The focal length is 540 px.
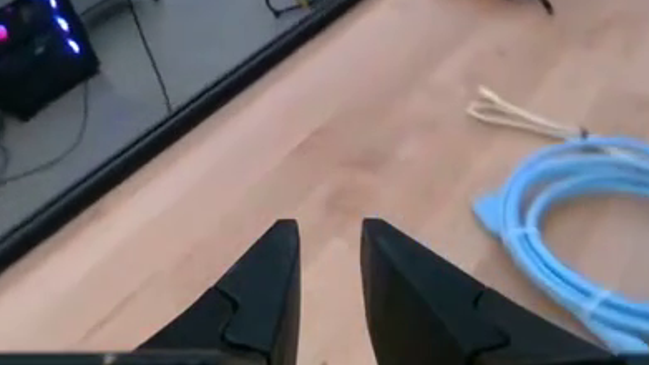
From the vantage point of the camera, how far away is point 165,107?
2226 millimetres

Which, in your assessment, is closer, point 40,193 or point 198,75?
point 40,193

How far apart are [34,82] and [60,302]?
7.565 feet

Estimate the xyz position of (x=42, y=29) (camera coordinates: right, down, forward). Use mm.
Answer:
(-1285, -697, 2290)

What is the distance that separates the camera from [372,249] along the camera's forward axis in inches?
3.80

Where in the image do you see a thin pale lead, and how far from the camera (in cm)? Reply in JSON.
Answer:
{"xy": [522, 115], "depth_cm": 46.4}

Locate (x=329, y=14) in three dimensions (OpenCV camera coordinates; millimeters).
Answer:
(5, -204, 642)

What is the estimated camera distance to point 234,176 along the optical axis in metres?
0.47

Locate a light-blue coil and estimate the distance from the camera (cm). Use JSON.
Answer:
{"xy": [638, 229], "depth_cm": 36.8}

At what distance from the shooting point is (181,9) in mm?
2918

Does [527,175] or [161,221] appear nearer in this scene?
[527,175]

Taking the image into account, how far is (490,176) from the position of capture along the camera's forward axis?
0.42 m

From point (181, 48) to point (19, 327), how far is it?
237.9 cm

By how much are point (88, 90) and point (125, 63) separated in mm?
239

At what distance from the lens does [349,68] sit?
565 millimetres

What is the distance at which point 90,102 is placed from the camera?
7.739 ft

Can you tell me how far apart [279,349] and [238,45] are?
2.56 m

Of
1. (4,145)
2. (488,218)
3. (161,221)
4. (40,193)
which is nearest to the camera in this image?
(488,218)

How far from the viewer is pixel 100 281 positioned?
0.41m
